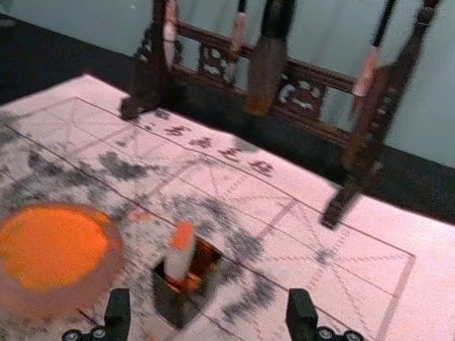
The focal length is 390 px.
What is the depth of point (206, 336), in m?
0.235
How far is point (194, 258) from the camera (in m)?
0.247
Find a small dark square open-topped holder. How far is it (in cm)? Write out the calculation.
Pixel: (178, 306)
Edges: (156, 310), (216, 249)
Size in the image = √((216 - 156)² + (310 - 249)²) = 86 px
True size ≈ 5.3 cm
Depth = focal length × true size / size in the image = 390 × 5.3 / 86 = 24.0 cm
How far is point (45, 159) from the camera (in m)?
0.373
